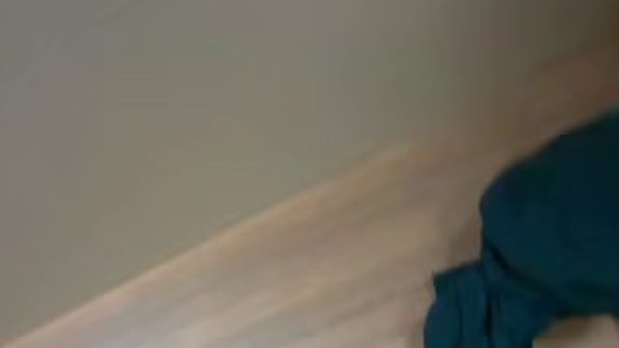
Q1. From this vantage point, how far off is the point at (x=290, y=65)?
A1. 0.606 m

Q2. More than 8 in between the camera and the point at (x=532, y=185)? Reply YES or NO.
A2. YES

